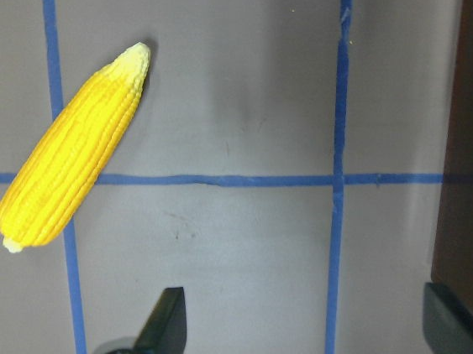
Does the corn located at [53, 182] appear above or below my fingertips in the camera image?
above
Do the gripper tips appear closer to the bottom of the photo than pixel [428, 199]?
yes
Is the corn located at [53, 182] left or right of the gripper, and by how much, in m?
0.172 m left
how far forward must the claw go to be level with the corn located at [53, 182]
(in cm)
12.7 cm
